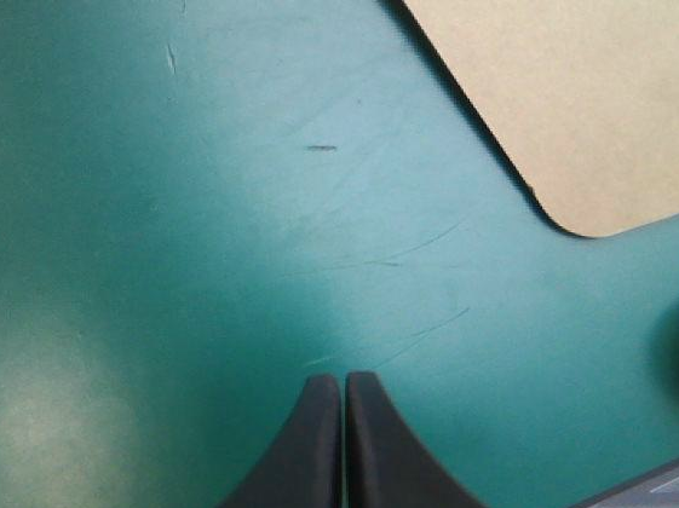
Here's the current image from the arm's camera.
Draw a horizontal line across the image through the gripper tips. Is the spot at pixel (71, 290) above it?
Yes.

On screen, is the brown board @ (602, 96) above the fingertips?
Yes.

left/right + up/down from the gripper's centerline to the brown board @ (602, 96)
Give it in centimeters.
Right 8.2 centimetres, then up 5.3 centimetres.

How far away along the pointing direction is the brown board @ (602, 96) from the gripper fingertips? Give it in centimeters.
Around 9.4 centimetres.

